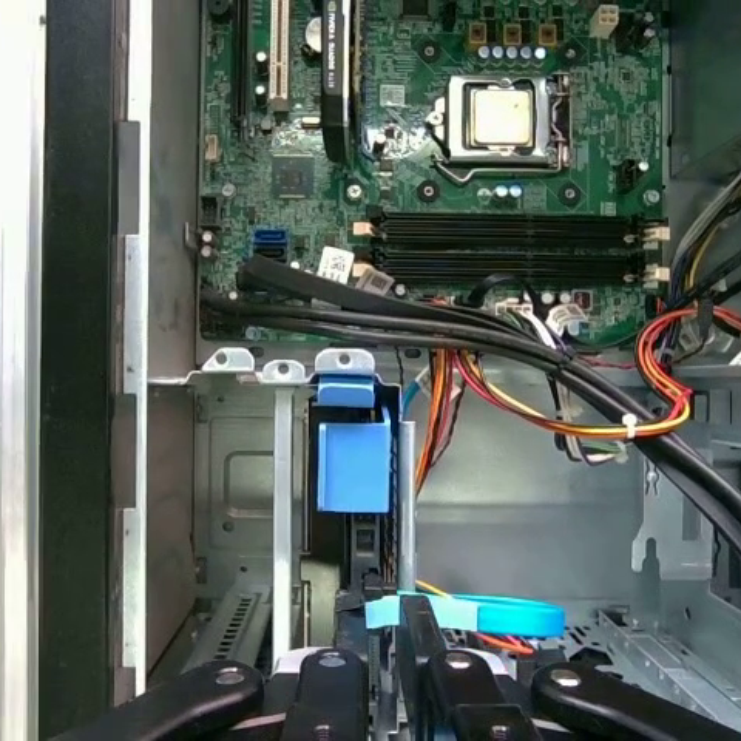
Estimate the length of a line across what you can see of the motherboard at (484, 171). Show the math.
True span ≈ 24.6 cm
Opposite edges: (203, 171), (663, 171)
Apparent span = 663 − 203 = 460 px
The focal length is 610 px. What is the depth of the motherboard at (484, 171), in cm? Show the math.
Distance = focal length × true span ÷ apparent span = 610 × 24.6 ÷ 460 = 32.6 cm
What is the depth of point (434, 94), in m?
0.325
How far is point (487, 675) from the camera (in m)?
0.104
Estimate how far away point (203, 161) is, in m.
0.323
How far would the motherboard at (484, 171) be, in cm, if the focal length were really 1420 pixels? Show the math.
Distance = focal length × true span ÷ apparent span = 1420 × 24.6 ÷ 460 = 75.9 cm
